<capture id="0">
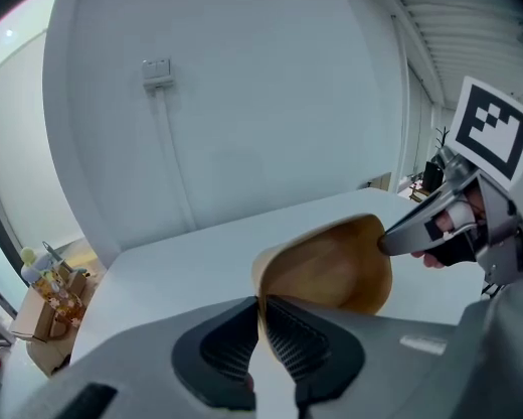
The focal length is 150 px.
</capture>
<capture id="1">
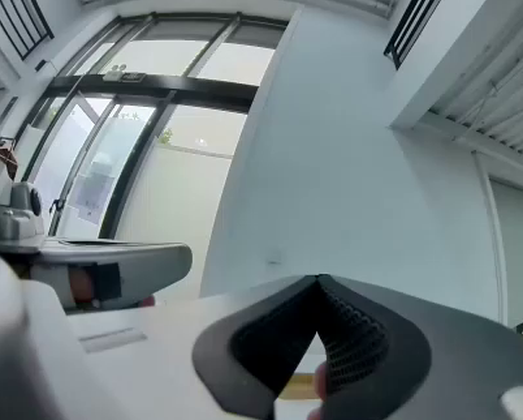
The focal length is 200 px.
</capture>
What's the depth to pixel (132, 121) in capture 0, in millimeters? 318 mm
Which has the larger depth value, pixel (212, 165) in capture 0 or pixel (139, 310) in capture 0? pixel (212, 165) in capture 0
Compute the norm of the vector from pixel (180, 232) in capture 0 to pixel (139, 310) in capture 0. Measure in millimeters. 305 mm
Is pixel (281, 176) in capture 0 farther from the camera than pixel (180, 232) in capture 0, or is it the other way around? pixel (281, 176) in capture 0
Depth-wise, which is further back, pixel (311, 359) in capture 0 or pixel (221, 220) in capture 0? pixel (221, 220) in capture 0
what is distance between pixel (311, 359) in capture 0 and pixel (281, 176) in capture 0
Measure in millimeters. 597 mm
